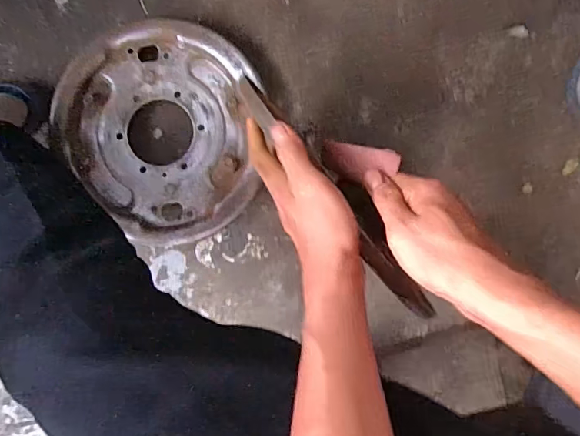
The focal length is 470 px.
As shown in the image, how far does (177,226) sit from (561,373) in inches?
19.19

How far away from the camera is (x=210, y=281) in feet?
2.218

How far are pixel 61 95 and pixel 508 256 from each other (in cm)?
64.0

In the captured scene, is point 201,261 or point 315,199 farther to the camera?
point 201,261

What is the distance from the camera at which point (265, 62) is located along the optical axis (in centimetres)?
65.5

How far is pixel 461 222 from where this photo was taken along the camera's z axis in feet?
1.047

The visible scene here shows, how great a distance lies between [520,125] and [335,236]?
454 mm

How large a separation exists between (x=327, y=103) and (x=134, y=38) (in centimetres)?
27.9

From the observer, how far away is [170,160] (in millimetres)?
637

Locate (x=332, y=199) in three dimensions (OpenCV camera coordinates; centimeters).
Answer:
(3.0, -1.3, 33.7)

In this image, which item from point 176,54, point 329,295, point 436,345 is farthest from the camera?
point 436,345

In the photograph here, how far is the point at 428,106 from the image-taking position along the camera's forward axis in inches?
25.88

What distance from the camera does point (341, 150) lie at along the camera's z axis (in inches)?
15.09

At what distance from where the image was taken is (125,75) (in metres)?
0.625

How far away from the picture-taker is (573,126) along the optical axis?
26.01 inches

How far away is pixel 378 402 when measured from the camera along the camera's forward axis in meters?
0.309

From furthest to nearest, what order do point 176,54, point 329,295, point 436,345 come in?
point 436,345
point 176,54
point 329,295

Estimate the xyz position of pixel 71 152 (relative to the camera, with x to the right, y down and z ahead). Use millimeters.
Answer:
(-300, -90, 630)

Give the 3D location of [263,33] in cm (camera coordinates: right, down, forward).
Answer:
(-3.7, -25.6, 64.7)

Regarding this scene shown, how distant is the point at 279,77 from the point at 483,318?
18.04 inches

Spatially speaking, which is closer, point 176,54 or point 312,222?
point 312,222

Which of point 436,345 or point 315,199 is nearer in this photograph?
point 315,199

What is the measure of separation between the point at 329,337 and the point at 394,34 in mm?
488
